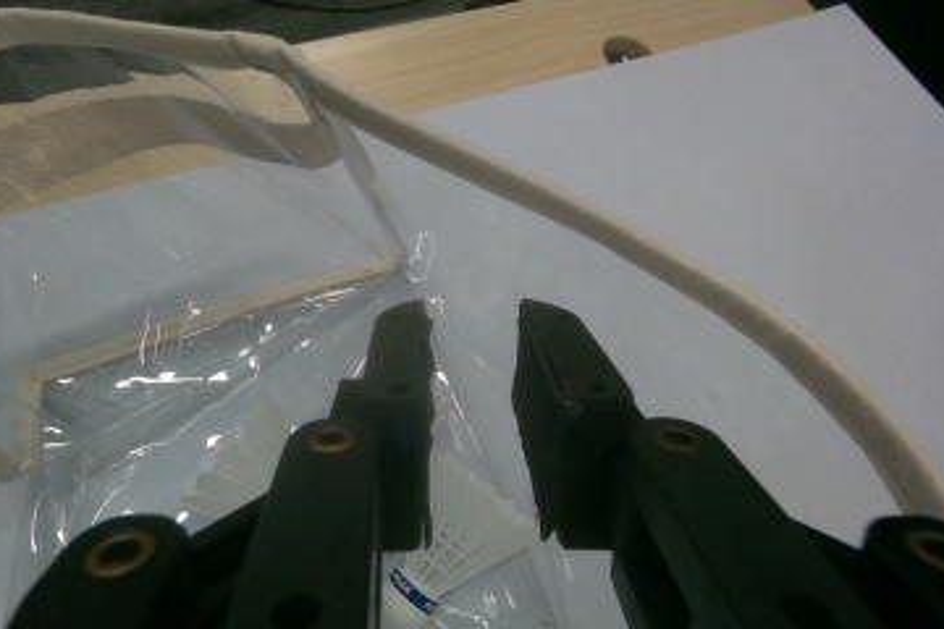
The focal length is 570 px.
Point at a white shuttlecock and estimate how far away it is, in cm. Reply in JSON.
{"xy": [234, 480], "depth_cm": 28.4}
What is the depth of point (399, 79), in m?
0.43
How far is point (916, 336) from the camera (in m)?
0.40
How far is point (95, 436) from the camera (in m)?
0.28
